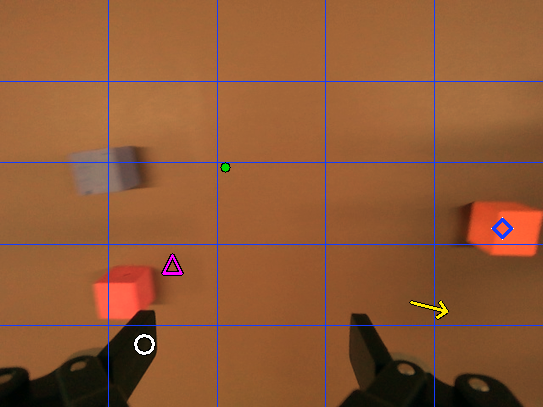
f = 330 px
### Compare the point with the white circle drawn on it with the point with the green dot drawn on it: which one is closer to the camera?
point with the white circle drawn on it

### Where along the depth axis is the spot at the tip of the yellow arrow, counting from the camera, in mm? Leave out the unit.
538

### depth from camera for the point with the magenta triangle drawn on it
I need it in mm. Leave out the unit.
531

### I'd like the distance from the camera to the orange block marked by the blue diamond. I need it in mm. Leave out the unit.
439

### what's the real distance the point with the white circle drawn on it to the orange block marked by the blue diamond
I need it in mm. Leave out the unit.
473

